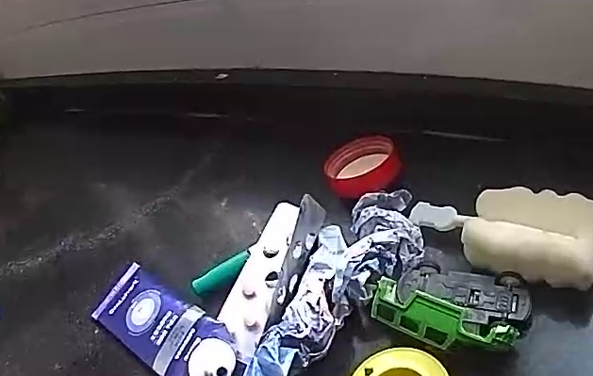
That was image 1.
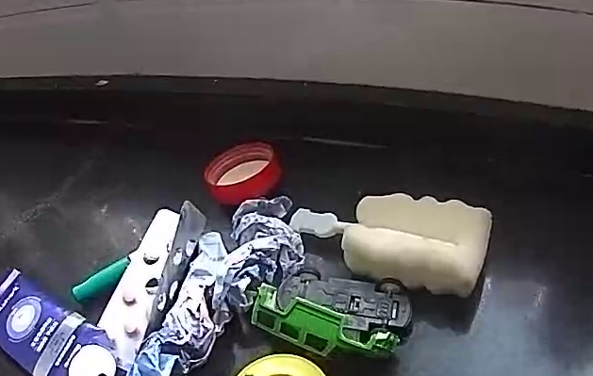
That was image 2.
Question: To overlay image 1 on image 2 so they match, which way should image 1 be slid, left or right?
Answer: left

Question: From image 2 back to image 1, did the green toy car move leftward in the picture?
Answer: no

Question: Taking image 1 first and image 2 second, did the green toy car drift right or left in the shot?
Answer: left

